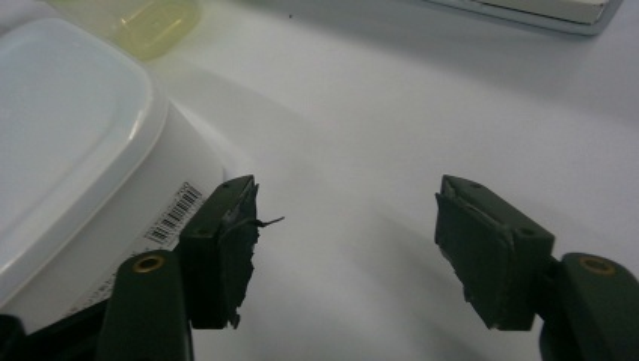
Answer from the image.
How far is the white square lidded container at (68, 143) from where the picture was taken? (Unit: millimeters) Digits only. 114
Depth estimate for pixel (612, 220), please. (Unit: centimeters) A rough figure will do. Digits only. 12
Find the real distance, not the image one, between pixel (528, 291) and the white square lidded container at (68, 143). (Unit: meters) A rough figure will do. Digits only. 0.14
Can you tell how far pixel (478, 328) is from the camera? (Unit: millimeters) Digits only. 113
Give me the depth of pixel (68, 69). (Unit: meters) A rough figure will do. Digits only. 0.13
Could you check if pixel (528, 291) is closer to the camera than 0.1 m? yes
